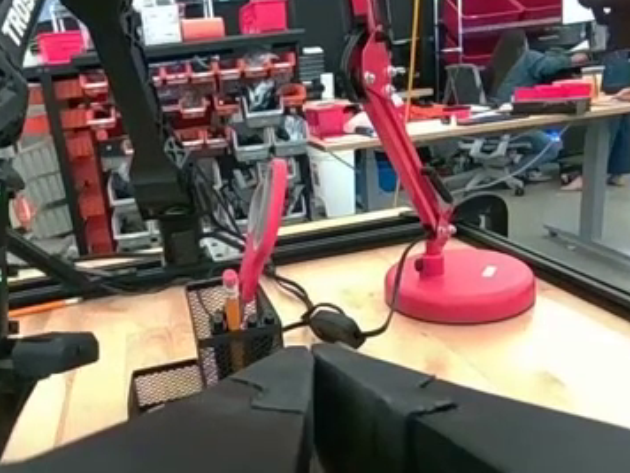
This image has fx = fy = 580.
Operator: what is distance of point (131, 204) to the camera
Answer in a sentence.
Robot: Seen from the camera, point (131, 204) lies at a depth of 218.8 cm.
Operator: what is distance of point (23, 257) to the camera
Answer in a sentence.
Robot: Seen from the camera, point (23, 257) lies at a depth of 64.9 cm.
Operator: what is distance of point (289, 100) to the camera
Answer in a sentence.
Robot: Seen from the camera, point (289, 100) lies at a depth of 221.0 cm.
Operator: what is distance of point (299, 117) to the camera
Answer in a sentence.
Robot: Seen from the camera, point (299, 117) lies at a depth of 225.0 cm.
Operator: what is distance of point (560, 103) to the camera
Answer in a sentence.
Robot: Seen from the camera, point (560, 103) lies at a depth of 254.6 cm.
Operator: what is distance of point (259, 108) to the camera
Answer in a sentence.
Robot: Seen from the camera, point (259, 108) lies at a depth of 218.7 cm.
